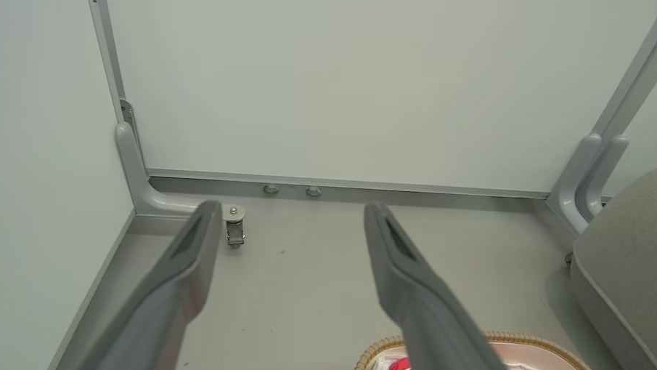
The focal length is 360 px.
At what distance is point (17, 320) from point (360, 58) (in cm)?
57.9

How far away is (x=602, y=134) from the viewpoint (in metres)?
0.756

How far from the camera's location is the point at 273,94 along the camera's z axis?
618 millimetres

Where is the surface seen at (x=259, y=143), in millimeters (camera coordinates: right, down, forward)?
(-132, -79, 673)

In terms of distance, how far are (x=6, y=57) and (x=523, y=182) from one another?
0.879 meters

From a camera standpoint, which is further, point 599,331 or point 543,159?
point 543,159

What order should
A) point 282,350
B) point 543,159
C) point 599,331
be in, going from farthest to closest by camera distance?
point 543,159 → point 599,331 → point 282,350

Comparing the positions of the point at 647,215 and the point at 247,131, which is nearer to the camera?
the point at 647,215

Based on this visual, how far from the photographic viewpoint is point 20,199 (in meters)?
0.305

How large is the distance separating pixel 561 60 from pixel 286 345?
2.156 feet

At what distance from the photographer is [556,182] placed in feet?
2.670

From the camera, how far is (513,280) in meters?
0.699

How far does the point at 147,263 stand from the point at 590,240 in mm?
730

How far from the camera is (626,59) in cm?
66.9

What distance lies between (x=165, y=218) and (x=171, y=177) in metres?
0.128

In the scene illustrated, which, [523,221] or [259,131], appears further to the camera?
[523,221]

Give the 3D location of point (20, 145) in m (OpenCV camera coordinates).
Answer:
(-0.294, -0.039, 0.302)

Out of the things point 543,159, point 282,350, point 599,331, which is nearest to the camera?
point 282,350

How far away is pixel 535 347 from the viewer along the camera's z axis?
438mm

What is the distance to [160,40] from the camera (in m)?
0.538

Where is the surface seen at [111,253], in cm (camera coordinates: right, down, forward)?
(-33.0, 10.4, 50.1)

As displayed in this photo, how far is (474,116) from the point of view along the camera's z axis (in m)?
0.700

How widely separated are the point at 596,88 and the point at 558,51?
0.397ft
